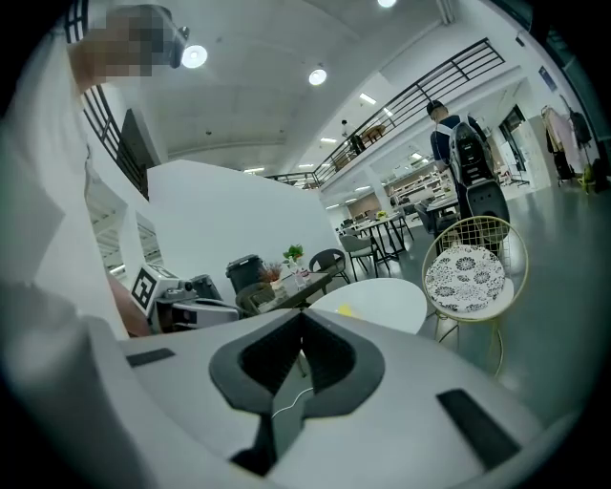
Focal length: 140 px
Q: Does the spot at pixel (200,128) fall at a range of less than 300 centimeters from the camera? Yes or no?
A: no
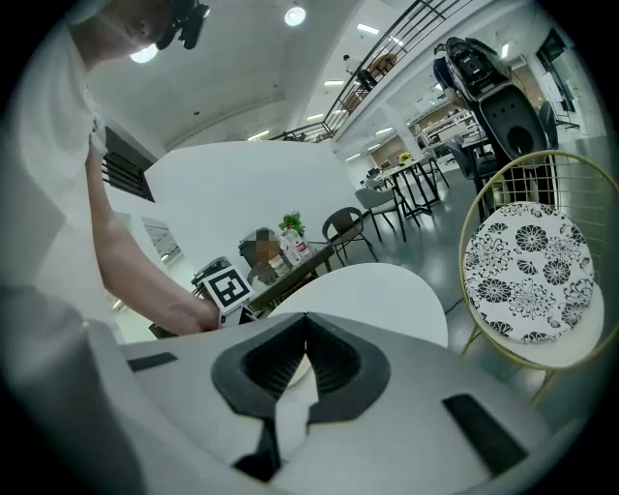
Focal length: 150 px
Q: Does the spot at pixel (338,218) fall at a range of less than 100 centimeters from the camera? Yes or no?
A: no
